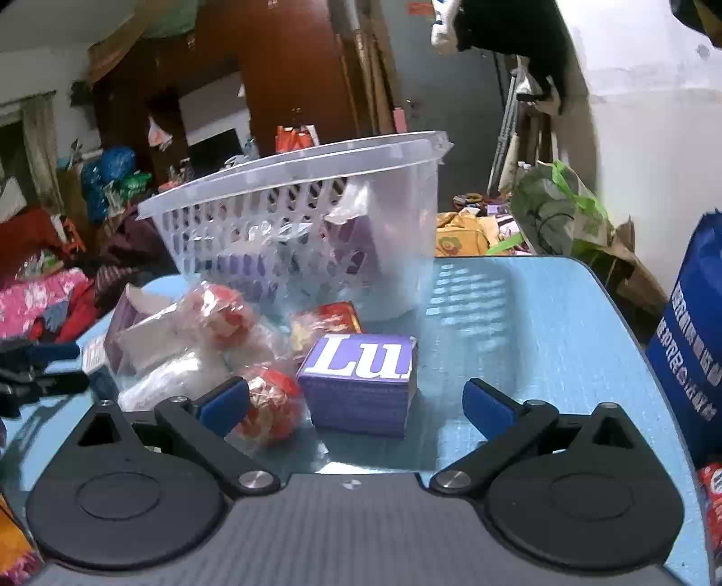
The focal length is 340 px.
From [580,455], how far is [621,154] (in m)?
0.996

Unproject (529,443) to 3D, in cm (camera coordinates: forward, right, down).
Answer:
(6.8, 4.1, 3.4)

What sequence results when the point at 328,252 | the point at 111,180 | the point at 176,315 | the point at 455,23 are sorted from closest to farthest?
the point at 176,315
the point at 328,252
the point at 455,23
the point at 111,180

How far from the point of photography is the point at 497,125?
2180 millimetres

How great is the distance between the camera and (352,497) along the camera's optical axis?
0.174 feet

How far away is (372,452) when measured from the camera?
162mm

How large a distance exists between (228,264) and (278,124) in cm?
238.4

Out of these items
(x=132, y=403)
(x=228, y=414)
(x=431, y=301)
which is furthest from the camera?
(x=431, y=301)

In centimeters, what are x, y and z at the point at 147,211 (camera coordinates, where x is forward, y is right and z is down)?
(26.1, -19.6, -8.4)

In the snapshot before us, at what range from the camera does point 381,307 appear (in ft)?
0.839

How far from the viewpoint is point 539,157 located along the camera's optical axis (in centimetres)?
122.9

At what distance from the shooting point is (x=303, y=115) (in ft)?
7.048

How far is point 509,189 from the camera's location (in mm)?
1541

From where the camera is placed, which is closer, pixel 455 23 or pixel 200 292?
pixel 200 292

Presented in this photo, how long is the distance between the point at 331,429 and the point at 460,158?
102.69 inches

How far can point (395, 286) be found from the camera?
248mm

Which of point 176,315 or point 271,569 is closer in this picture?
point 271,569

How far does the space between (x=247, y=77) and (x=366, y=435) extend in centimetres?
273.6

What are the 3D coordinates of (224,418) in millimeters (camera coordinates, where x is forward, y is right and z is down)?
(105, -47, 41)

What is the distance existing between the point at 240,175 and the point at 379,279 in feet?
0.402

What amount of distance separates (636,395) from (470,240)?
772 millimetres

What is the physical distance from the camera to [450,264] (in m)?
0.328

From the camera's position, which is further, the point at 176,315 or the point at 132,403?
the point at 176,315
